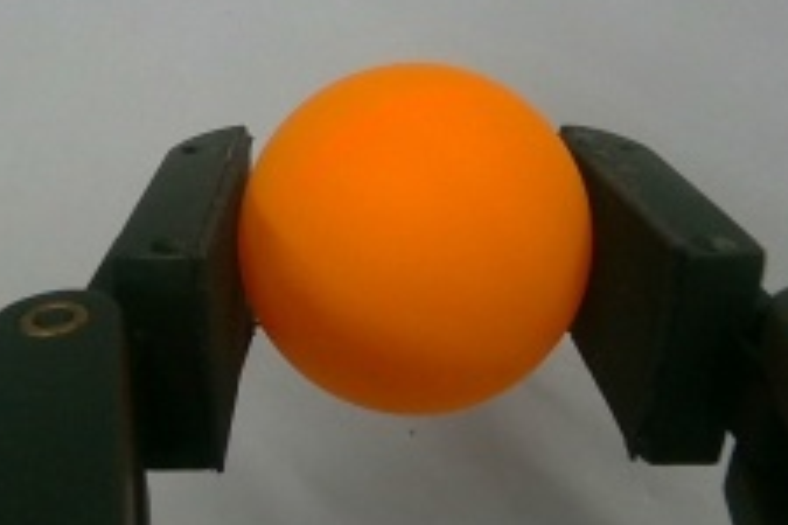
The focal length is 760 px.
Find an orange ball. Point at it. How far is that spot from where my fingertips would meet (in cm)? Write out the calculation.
Where the fingertips would meet: pixel (409, 250), depth ≈ 11.2 cm
Orange ball: pixel (415, 232), depth ≈ 7.8 cm
Forward = object depth - fingertip depth = 7.8 - 11.2 = -3.4 cm
Right of the fingertips ≈ -0.2 cm
Down from the fingertips ≈ -0.4 cm
Total distance = √(forward² + right² + down²) = √((-3.4)² + (-0.2)² + (-0.4)²) = 3.4 cm
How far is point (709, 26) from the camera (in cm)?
15.6
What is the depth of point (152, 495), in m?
0.139
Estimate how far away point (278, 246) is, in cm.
8.4
